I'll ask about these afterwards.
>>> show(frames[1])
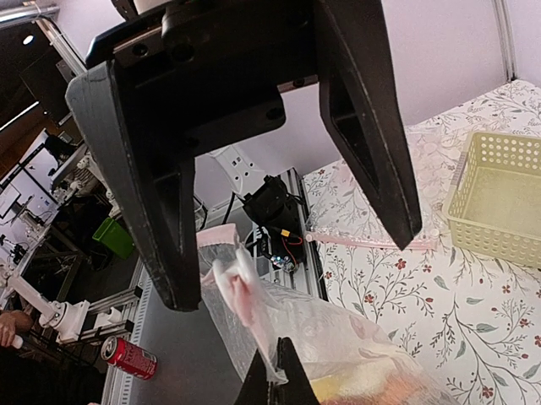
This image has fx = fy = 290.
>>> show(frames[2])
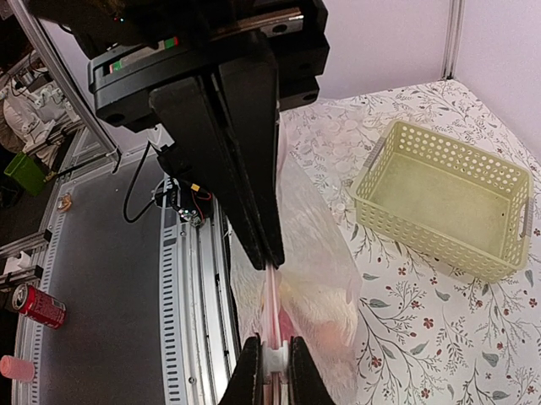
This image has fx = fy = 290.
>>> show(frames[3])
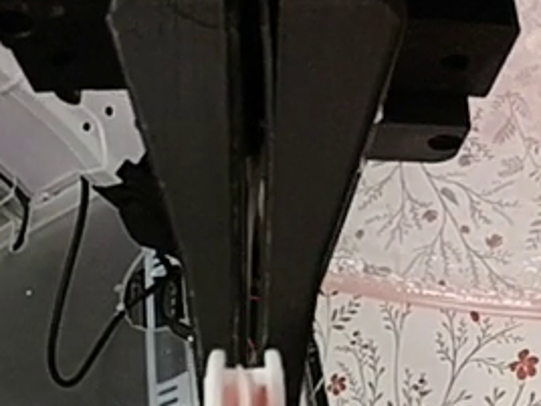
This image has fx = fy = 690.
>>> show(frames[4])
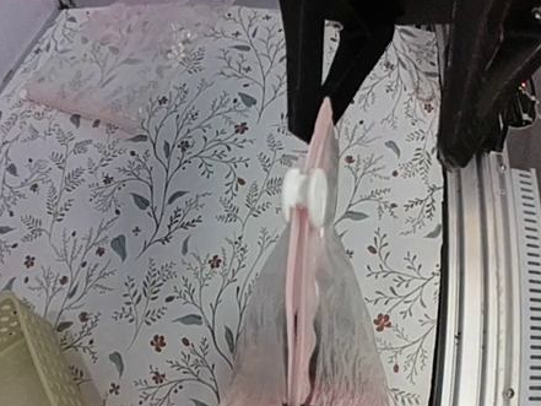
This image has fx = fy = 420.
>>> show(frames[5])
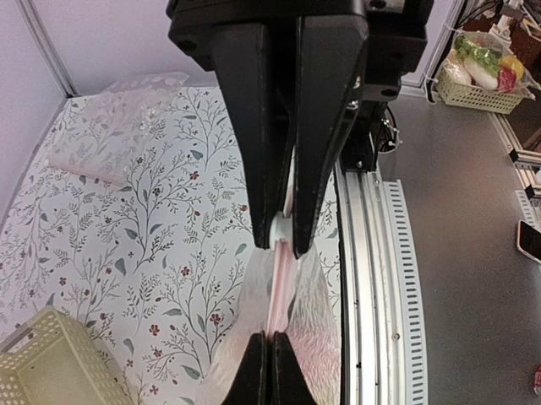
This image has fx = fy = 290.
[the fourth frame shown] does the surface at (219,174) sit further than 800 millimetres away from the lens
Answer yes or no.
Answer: No
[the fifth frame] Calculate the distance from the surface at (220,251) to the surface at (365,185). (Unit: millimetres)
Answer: 283 millimetres
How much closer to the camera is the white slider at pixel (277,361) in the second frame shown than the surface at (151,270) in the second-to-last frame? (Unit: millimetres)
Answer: 357 millimetres
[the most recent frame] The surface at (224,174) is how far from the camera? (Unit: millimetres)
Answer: 519 millimetres
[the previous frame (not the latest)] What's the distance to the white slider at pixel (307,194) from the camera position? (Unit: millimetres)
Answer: 100 millimetres
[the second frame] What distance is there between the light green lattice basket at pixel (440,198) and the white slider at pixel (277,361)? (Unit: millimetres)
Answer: 497 millimetres
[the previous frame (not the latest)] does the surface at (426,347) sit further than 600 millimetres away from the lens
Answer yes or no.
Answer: No
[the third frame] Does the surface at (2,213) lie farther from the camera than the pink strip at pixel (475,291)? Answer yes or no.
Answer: Yes
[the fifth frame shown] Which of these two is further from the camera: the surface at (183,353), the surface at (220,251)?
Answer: The surface at (220,251)
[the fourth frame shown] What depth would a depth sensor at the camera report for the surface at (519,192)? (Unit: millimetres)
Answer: 457 millimetres
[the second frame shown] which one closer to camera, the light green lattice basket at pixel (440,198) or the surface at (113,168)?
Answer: The light green lattice basket at pixel (440,198)
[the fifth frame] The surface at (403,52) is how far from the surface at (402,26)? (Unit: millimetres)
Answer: 13 millimetres
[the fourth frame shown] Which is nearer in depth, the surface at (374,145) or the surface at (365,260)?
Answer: The surface at (365,260)
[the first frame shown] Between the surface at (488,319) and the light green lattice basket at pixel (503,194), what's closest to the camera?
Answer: The surface at (488,319)
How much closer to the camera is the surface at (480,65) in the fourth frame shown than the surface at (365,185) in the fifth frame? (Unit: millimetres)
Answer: 412 millimetres
